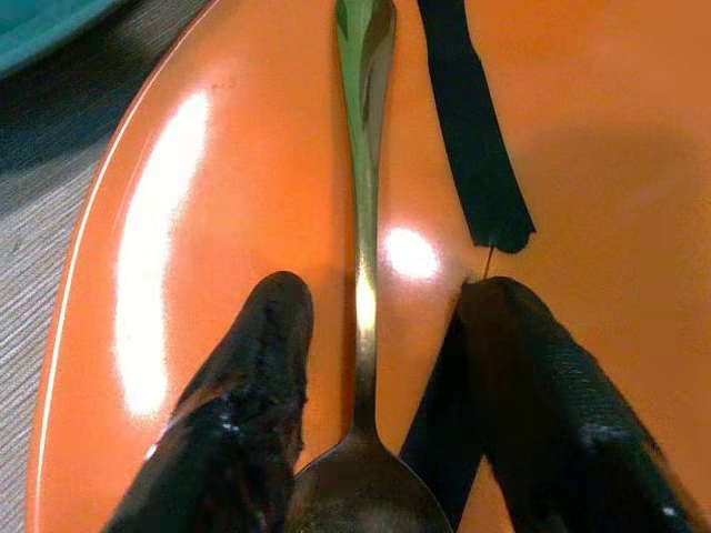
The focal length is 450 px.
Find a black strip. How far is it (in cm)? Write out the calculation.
Pixel: (471, 133)
Edges: (442, 134), (496, 117)
Size in the image = √((496 − 442)² + (134 − 117)²) = 57 px
Actual size ≈ 1.5 cm
Depth = focal length × actual size ÷ size in the image = 450 × 1.5 ÷ 57 = 11.8 cm
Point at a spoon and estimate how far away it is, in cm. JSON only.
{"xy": [364, 200], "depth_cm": 10.9}
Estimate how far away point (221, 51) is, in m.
0.112
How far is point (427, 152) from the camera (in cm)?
11.5
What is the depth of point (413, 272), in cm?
10.9
